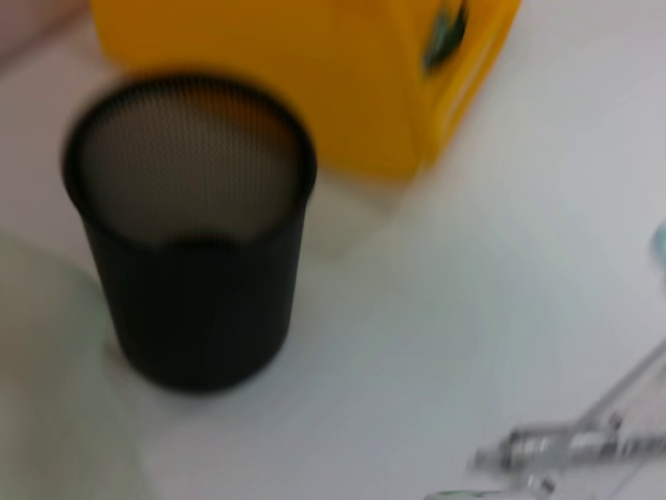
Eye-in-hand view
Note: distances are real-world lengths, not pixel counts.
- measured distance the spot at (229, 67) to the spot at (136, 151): 3.9 inches
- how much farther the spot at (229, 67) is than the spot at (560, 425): 1.9 inches
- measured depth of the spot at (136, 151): 9.9 inches
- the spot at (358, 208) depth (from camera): 13.4 inches
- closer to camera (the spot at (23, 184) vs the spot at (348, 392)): The spot at (348, 392)
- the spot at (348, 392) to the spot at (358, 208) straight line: 4.1 inches
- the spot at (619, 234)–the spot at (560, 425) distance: 4.9 inches
